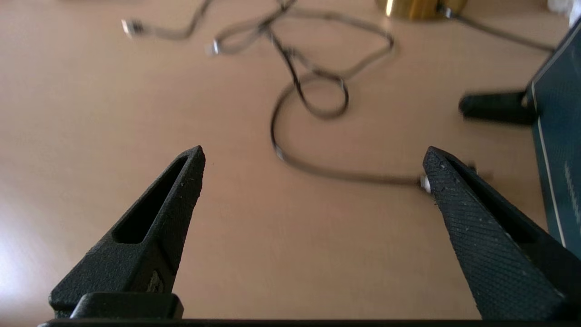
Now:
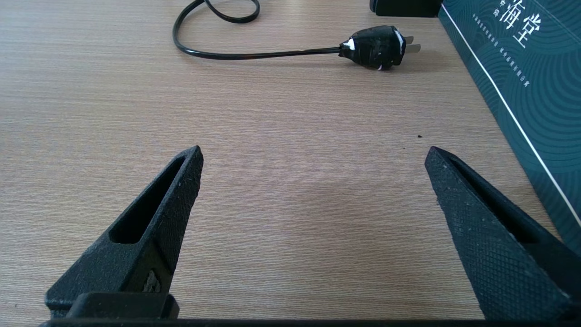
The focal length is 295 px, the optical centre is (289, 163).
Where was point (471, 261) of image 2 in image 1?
on the gripper
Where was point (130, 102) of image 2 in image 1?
[237, 209]
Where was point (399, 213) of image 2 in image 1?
out of view
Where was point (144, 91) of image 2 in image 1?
[247, 198]
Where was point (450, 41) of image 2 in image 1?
[534, 169]
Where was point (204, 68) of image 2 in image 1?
[295, 176]
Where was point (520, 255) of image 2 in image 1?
on the gripper
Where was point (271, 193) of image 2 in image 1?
out of view
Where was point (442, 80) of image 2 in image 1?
hidden
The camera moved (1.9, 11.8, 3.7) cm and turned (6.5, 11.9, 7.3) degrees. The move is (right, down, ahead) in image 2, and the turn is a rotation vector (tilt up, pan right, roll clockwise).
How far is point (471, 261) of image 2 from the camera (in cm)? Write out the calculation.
Match in image 1: it moves with the camera, so can't triangulate
Depth ≈ 8.8 cm
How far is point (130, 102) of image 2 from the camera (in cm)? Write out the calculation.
Match in image 1: (237, 209)
Lens distortion: small
Without the rotation = (237, 209) rotated by (-6.5, -11.9, -7.3) degrees = (177, 259)
Shift in y = 259 − 102 = 157 px
Pixels from centre = 259 − 163 = 96 px
Depth = (focal length × move down − pixels from centre × move ahead) ÷ shift = (295 × 11.8 − 96 × 3.7) ÷ 157 = (3481 − 355.2) ÷ 157 = 3125.8 ÷ 157 = 19.9 cm
